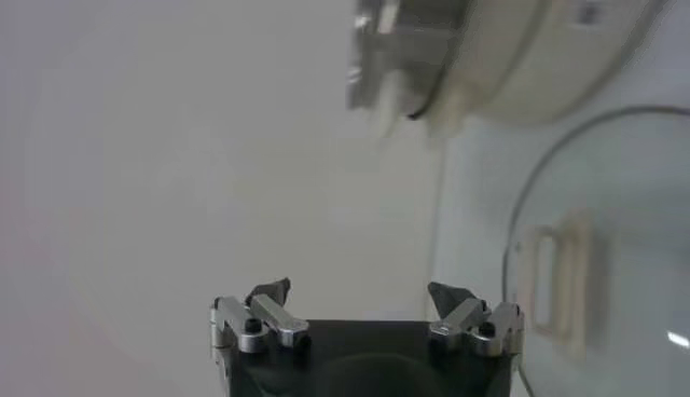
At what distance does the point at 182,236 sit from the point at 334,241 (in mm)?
299

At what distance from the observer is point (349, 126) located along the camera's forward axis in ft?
2.268

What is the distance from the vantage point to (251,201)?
27.34 inches

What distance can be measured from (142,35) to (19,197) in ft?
1.259

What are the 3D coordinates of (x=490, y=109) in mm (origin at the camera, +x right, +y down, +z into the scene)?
(143, -90, 351)

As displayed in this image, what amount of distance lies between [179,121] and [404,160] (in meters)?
0.443

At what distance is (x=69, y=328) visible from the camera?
2.294 feet

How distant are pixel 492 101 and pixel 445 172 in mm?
343

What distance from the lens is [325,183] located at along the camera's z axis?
69.6cm

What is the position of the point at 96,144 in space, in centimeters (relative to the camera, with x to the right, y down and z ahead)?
(-47.3, -10.5, 66.4)

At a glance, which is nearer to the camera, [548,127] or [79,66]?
[548,127]

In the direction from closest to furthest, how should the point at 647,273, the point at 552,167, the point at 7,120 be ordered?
the point at 647,273
the point at 552,167
the point at 7,120

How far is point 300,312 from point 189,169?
1.162ft

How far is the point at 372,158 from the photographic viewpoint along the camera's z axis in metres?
0.695

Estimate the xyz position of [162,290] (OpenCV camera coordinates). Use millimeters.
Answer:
(-366, 180, 699)

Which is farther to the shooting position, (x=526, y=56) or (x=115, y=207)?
(x=115, y=207)

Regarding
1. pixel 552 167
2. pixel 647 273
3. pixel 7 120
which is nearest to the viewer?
pixel 647 273

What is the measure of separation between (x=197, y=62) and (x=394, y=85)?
1.704ft

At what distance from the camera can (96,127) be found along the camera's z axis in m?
0.661

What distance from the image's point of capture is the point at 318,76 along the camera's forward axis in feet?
2.244

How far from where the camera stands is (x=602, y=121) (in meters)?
0.312

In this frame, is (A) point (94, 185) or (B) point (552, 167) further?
(A) point (94, 185)

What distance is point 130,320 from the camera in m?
0.701
